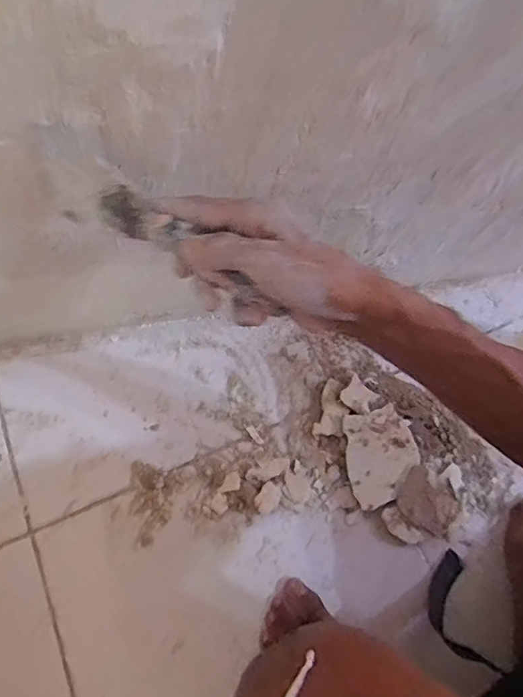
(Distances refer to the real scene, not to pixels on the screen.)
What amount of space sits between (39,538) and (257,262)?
1.395 ft

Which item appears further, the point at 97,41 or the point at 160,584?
the point at 160,584

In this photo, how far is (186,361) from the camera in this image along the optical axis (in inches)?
25.47

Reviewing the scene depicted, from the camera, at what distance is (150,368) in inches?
24.77

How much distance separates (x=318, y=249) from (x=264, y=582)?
16.71 inches

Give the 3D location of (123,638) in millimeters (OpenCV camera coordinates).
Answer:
(-142, 292, 533)

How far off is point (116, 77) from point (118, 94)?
1.3cm

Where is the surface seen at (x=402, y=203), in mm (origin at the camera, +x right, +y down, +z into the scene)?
(147, -154, 525)

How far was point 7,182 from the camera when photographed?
33.8 cm

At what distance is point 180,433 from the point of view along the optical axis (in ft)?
2.018

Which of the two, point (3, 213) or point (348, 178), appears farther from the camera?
point (348, 178)

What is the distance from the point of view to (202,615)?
0.559 meters

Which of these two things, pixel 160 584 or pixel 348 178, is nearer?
pixel 348 178

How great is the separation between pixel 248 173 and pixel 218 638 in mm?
472

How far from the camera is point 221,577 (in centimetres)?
57.5

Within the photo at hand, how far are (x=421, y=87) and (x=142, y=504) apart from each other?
0.497 m

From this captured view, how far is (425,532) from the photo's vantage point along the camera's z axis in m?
0.628

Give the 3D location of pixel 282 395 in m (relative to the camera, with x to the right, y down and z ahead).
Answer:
(0.025, 0.058, 0.659)

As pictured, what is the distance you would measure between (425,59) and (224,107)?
0.478 feet

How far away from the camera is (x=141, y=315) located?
2.087 ft

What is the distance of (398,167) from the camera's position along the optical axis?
460 millimetres

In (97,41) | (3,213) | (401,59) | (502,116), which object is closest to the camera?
(97,41)

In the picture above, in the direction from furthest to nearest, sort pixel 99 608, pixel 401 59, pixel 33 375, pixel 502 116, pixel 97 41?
1. pixel 33 375
2. pixel 99 608
3. pixel 502 116
4. pixel 401 59
5. pixel 97 41
